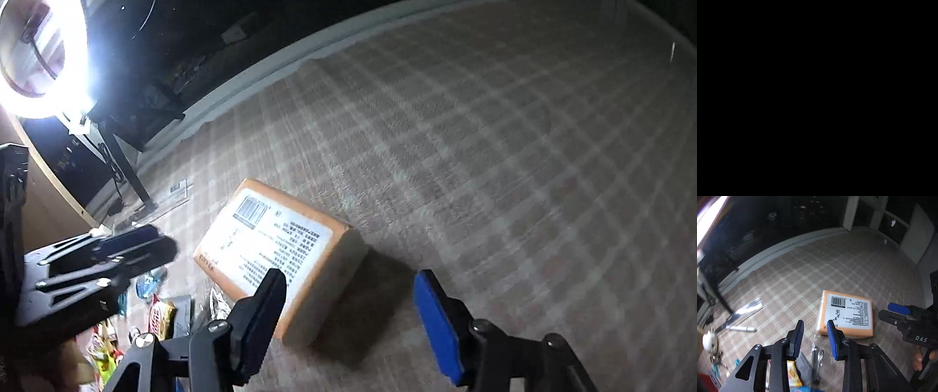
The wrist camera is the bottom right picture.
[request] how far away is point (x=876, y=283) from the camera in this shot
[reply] 0.285 m, roughly.
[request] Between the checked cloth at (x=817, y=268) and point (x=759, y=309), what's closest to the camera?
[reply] Looks like point (x=759, y=309).
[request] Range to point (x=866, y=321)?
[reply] The camera is 0.163 m from point (x=866, y=321).
